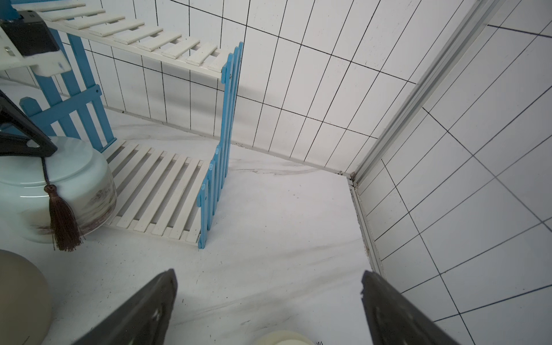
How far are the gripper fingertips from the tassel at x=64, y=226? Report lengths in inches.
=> 12.8
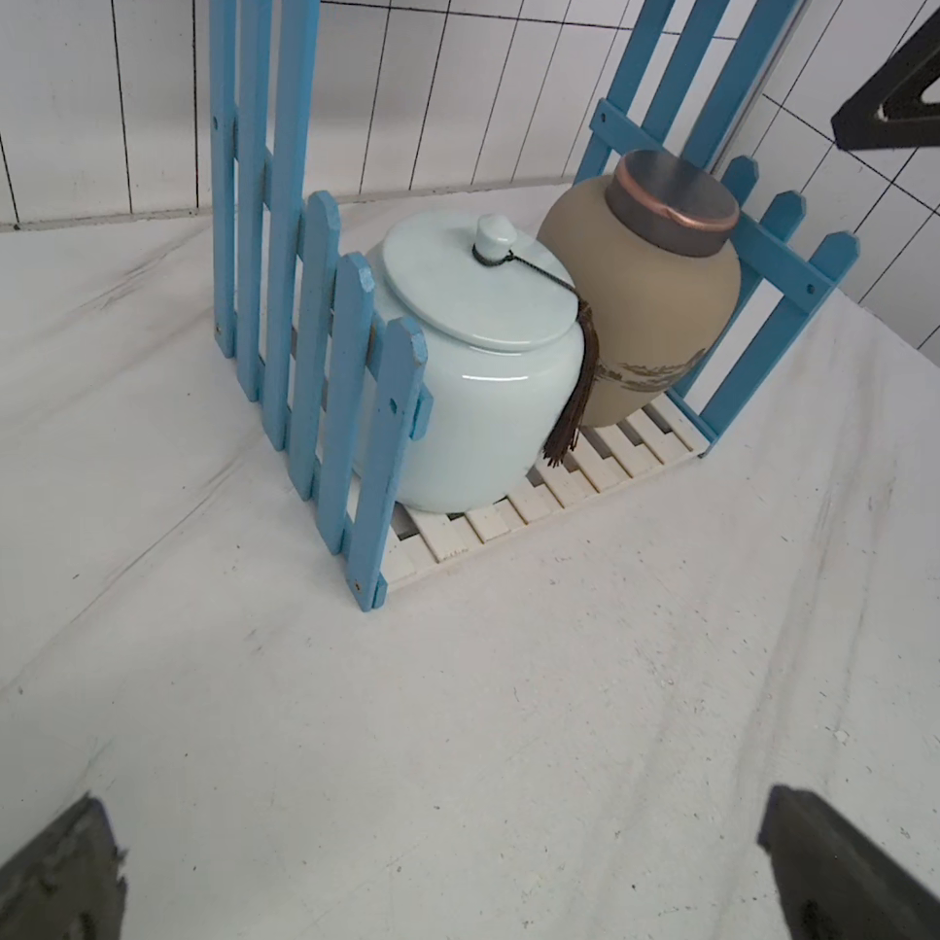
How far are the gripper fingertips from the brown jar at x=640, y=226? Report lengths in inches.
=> 12.5
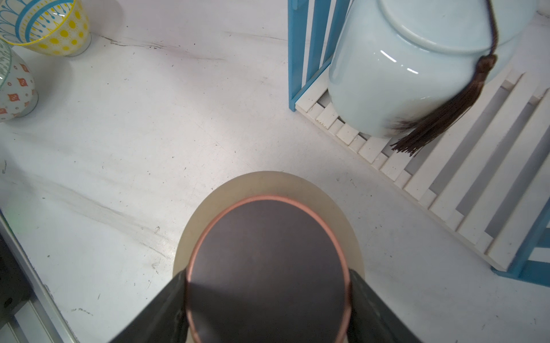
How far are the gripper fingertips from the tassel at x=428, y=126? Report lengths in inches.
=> 7.1
